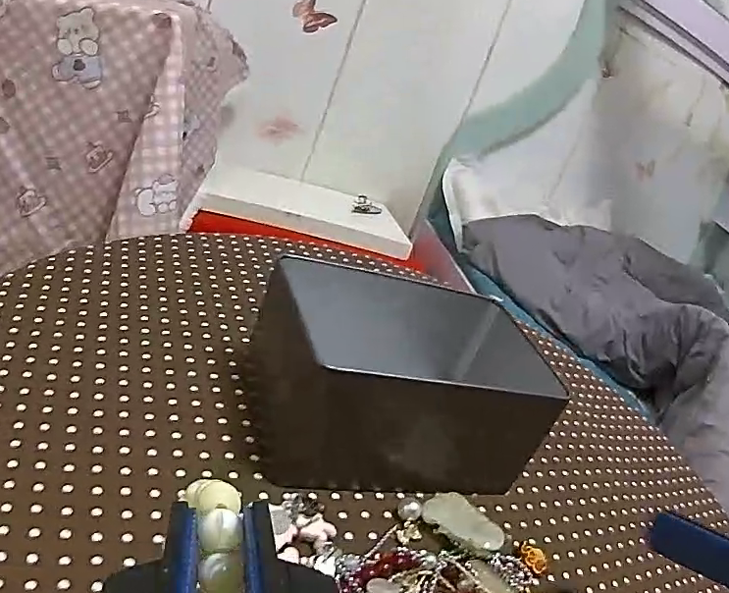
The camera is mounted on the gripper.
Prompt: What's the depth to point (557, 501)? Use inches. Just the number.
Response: 12.9

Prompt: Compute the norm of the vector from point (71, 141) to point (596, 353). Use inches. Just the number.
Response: 43.7

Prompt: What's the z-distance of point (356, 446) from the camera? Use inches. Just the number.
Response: 10.0

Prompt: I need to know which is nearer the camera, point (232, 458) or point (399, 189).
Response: point (232, 458)

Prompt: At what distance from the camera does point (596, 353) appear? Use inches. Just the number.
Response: 50.1

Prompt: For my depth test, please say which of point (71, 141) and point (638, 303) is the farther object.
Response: point (638, 303)

